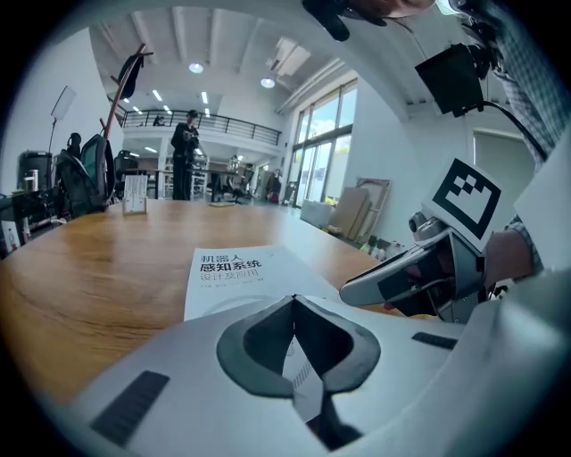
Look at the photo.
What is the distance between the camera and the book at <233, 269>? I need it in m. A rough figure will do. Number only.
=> 0.2
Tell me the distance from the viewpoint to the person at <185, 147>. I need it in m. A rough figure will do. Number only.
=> 1.3
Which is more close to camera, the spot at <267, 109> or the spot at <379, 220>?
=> spot at <379, 220>
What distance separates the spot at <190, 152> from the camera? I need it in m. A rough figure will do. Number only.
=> 1.4
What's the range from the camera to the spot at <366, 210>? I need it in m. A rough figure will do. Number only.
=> 2.3
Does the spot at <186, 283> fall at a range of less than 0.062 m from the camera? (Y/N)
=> N
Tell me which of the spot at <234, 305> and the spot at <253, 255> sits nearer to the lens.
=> spot at <234, 305>
